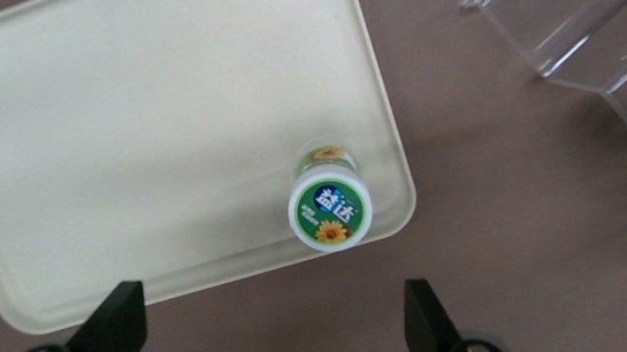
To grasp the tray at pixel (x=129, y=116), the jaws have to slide left.
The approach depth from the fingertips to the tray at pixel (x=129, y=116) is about 21.4 cm.
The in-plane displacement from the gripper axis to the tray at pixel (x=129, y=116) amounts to 13.7 cm to the left and 3.9 cm up.
